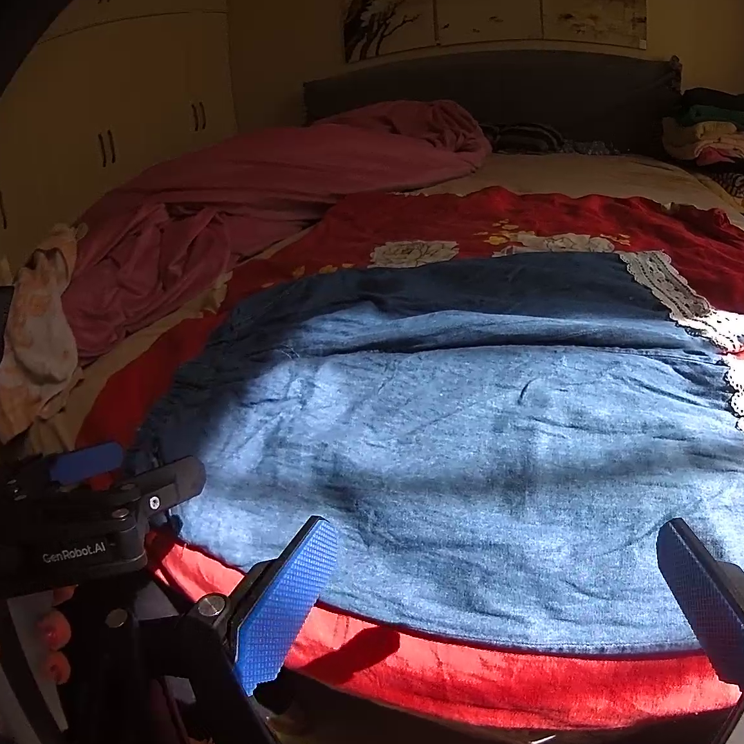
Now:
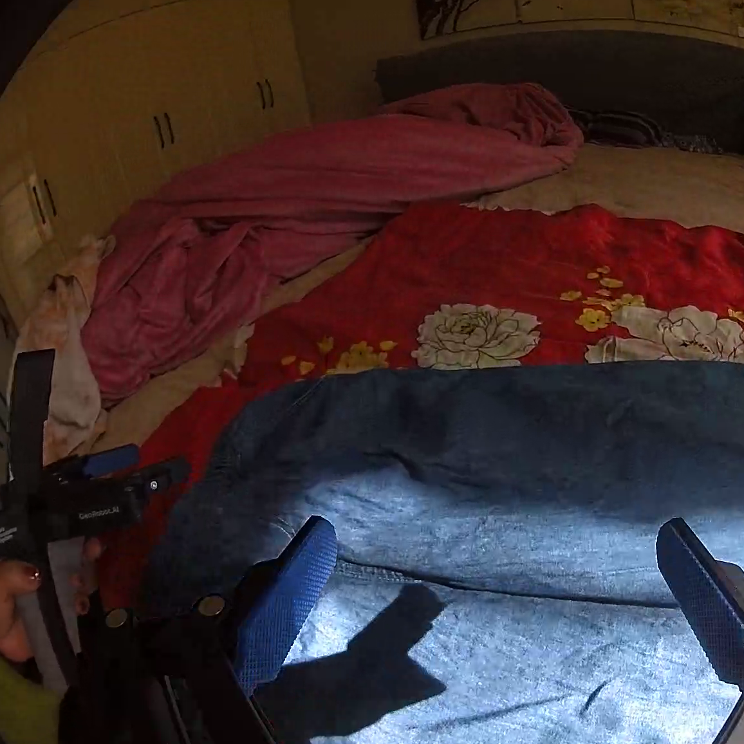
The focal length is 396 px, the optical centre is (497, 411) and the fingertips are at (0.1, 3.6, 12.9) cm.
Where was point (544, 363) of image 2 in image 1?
[463, 259]
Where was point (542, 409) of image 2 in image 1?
[461, 277]
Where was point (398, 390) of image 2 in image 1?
[362, 280]
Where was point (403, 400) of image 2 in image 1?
[366, 283]
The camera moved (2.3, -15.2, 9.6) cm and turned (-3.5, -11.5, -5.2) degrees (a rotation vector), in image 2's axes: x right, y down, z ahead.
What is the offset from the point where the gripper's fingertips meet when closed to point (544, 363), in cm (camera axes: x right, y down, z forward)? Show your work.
Match in image 1: (463, 259)
Lens distortion: too large to triangulate
Depth ≈ 30.8 cm
Right of the camera = (x - centre x) * depth / focal length = (544 - 497) * 30.8 / 396 = 3.7 cm
Down from the camera = (y - centre y) * depth / focal length = (363 - 411) * 30.8 / 396 = -3.7 cm
Offset = (right, down, depth) - fingertips = (3.7, -3.7, 30.8) - (0.1, 3.6, 12.9) = (3.6, -7.3, 17.9) cm
Would the fingertips close on that exact spot? no
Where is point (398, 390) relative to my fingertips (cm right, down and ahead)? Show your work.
Match in image 1: (362, 280)
Lens distortion: too large to triangulate
Depth ≈ 28.3 cm
Right of the camera = (x - centre x) * depth / focal length = (398 - 497) * 28.3 / 396 = -7.1 cm
Down from the camera = (y - centre y) * depth / focal length = (390 - 411) * 28.3 / 396 = -1.5 cm
Offset = (right, down, depth) - fingertips = (-7.1, -1.5, 28.3) - (0.1, 3.6, 12.9) = (-7.2, -5.1, 15.4) cm
Would the fingertips close on that exact spot? no
